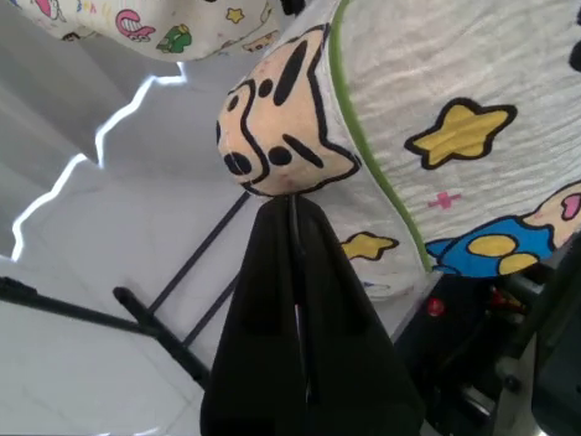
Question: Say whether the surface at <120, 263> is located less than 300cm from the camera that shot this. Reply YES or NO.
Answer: YES

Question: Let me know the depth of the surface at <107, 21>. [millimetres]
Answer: 484mm

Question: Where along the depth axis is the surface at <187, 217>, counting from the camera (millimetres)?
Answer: 1183mm

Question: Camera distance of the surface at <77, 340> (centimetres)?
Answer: 107.9cm

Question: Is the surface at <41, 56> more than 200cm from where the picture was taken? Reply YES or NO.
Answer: NO

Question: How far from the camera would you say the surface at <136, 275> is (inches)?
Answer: 44.6in

